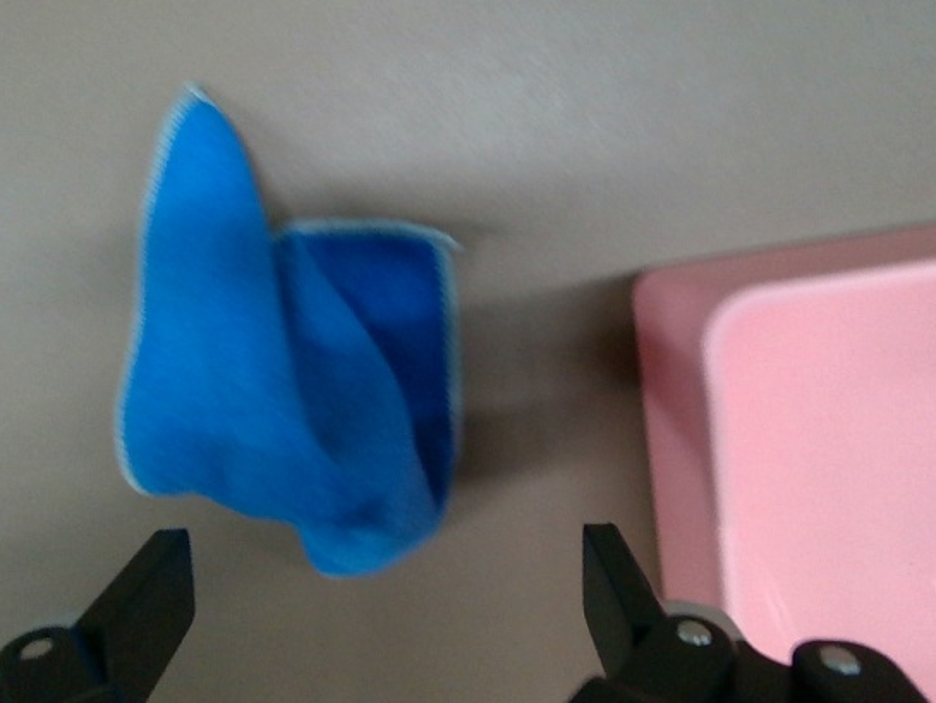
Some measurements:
Q: Which side of centre would the pink bin at pixel (813, 372) appear on in a copy of this photo wrongly mirrored left-to-right twice, left or right?
(A) left (B) right
A: B
Q: Where would you grab the pink bin at pixel (813, 372), its right or left side, to pull it out toward the nearest side edge of the image?
(A) left (B) right
A: B
